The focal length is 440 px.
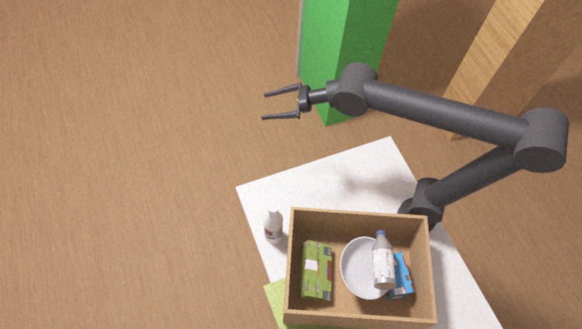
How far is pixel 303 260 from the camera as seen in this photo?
4.302 feet

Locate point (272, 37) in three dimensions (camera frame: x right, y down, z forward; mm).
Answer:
(-120, -807, 2759)

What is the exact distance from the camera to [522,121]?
93.7 cm

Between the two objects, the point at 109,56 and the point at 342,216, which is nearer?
the point at 342,216

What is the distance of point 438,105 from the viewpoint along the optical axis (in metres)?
1.013

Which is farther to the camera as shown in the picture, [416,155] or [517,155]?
[416,155]

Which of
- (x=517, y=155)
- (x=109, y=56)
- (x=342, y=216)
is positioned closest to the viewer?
(x=517, y=155)

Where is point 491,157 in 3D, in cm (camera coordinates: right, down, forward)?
(47.5, -1.5, 103.0)

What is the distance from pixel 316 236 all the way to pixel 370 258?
197 mm

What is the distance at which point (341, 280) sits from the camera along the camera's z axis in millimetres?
1342

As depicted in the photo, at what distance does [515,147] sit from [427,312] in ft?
1.685

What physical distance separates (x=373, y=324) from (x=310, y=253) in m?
0.266

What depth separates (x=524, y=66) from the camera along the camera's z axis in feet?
6.525

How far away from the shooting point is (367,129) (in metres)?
2.452

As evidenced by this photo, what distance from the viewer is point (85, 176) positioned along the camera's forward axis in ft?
7.377

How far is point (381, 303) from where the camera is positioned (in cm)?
131.3

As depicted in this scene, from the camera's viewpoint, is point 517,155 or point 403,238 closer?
point 517,155

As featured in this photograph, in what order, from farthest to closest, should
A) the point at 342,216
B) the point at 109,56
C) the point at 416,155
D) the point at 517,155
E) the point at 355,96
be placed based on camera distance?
the point at 109,56 → the point at 416,155 → the point at 342,216 → the point at 355,96 → the point at 517,155

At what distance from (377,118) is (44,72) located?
196.1cm

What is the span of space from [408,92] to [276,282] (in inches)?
27.10

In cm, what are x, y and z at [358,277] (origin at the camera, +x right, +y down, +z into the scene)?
(19.6, 33.0, 126.4)

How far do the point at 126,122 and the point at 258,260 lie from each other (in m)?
1.080

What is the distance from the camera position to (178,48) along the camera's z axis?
2.687 meters
